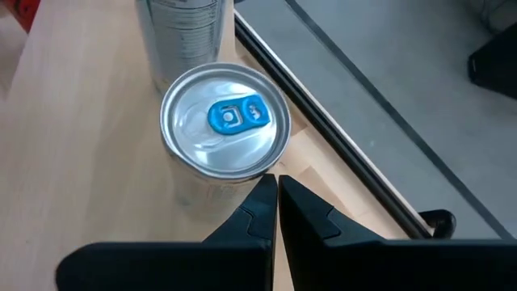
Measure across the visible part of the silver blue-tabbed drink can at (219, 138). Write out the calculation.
Actual size ~ 5.0 cm
Endpoints: (168, 150), (290, 123)
Size in pixels = sqrt((290 - 168)**2 + (150 - 123)**2) = 125 px
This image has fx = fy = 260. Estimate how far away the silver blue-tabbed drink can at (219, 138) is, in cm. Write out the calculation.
Distance from the camera = focal length * actual size / size in pixels = 260 * 5.0 / 125 = 10.4 cm
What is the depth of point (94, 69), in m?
0.24
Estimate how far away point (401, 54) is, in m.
1.82
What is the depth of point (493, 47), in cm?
174.6
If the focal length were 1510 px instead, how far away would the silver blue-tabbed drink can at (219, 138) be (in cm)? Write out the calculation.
Distance from the camera = focal length * actual size / size in pixels = 1510 * 5.0 / 125 = 60.4 cm
